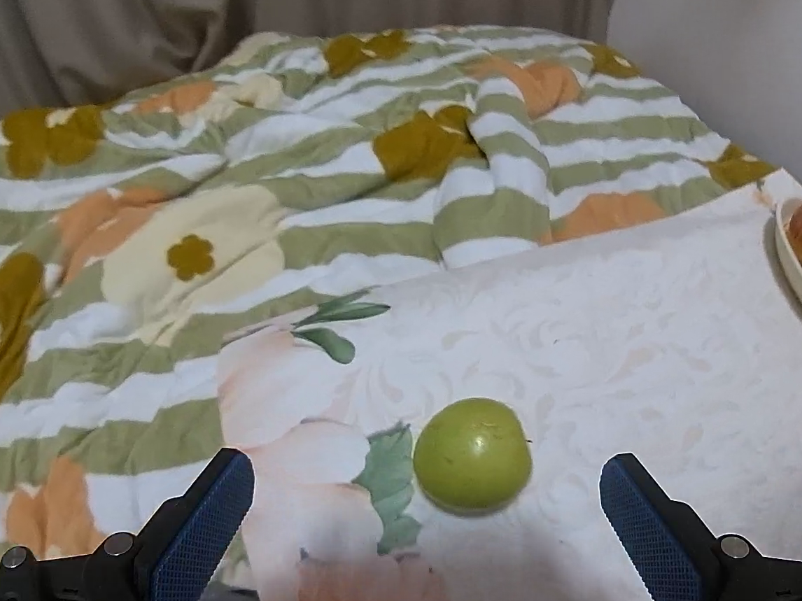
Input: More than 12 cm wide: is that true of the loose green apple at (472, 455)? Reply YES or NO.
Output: NO.
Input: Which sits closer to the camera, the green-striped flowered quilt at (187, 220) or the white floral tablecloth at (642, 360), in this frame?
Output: The white floral tablecloth.
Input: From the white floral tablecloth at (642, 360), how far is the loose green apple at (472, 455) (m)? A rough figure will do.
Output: 0.15 m.
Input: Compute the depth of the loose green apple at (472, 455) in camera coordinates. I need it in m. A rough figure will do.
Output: 0.18 m.
